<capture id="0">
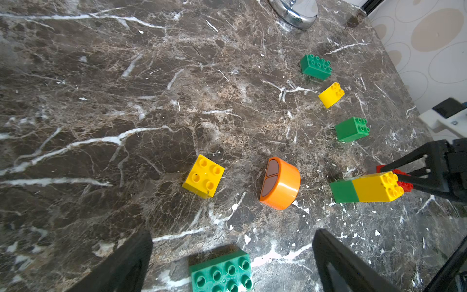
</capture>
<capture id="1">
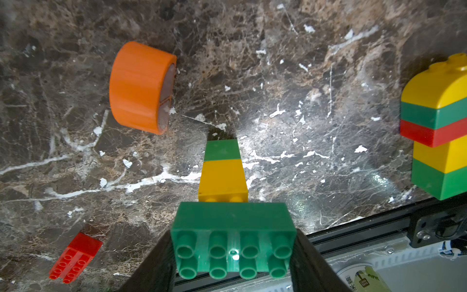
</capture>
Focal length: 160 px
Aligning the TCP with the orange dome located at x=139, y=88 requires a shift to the left.
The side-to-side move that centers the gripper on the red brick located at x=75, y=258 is 19.3 cm left.
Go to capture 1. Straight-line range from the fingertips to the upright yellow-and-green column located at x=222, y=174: 4.0 cm.
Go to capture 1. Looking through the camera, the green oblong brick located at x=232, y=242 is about 8.1 cm away.
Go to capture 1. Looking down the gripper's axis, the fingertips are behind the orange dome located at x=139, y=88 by 5.2 cm.
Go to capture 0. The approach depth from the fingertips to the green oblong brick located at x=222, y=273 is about 3.1 cm.
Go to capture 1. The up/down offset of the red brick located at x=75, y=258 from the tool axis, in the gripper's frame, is 11.9 cm down.
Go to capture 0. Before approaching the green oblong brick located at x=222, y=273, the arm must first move 0.9 cm left and 9.5 cm down.
